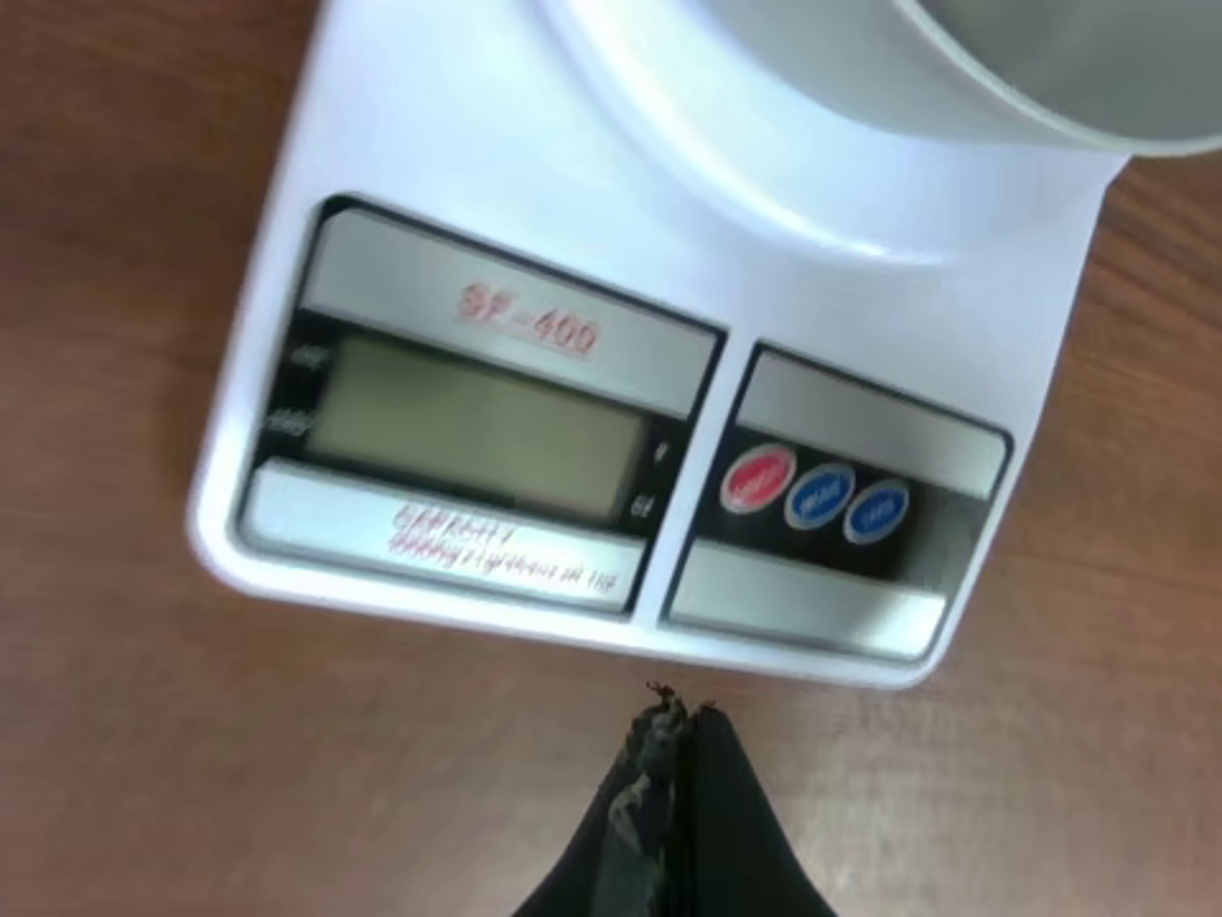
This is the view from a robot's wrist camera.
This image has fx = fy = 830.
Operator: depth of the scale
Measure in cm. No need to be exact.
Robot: 14 cm
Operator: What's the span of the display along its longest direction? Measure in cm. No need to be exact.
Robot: 5 cm
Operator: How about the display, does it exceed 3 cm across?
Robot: no
